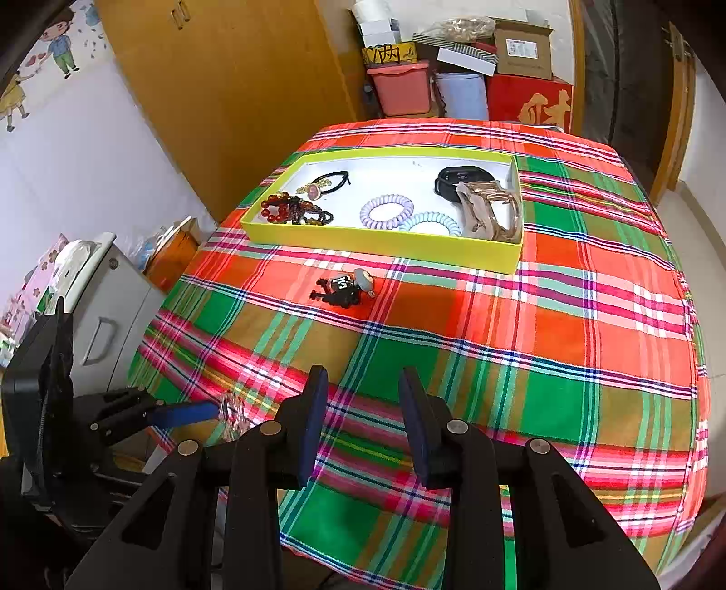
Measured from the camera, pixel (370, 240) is 23.0 centimeters away.
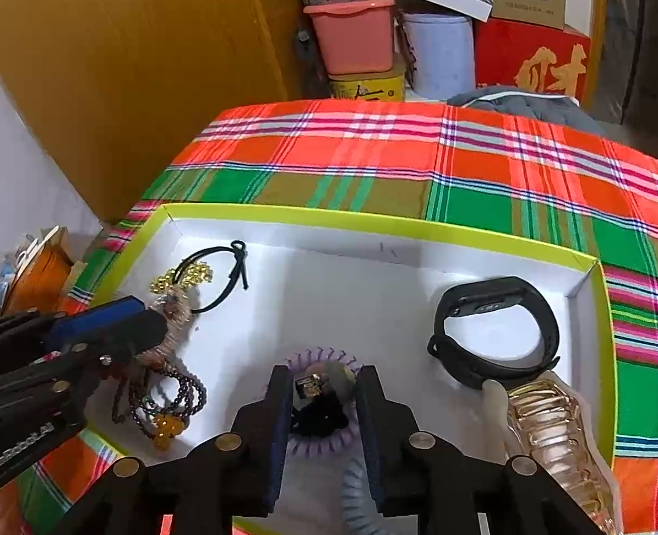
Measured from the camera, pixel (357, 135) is 28.4 centimeters away.
